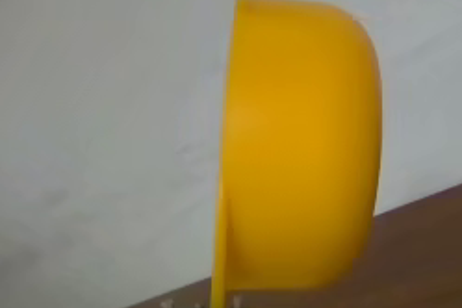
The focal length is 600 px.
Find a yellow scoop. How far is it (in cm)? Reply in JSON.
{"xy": [301, 128], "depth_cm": 9.4}
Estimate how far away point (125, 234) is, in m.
0.664
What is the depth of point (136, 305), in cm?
73.4
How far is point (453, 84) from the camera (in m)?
0.452
